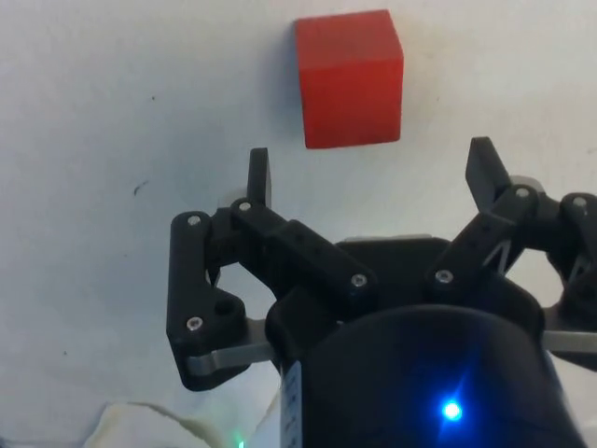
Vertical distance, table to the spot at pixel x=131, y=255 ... 0.000 m
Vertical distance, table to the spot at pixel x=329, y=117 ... 0.050 m
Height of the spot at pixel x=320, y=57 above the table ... 0.041 m
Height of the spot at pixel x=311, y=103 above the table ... 0.050 m
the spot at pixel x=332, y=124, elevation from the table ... 0.050 m
